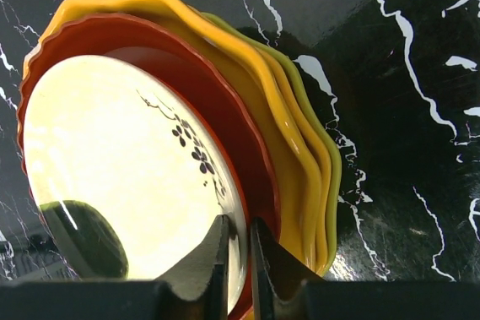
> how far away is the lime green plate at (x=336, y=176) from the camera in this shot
14.9 cm
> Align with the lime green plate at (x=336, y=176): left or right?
right
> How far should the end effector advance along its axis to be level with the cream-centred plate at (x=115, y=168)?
4.8 cm
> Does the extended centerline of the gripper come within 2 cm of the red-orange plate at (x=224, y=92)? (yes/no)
no
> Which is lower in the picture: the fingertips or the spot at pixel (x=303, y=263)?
the spot at pixel (x=303, y=263)
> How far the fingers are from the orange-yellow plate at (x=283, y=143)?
4.2 cm
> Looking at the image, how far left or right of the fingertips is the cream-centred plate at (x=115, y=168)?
left: 7.4 cm
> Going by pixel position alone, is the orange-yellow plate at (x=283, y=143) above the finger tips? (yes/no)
yes
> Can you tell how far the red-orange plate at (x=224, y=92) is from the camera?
13.4 cm
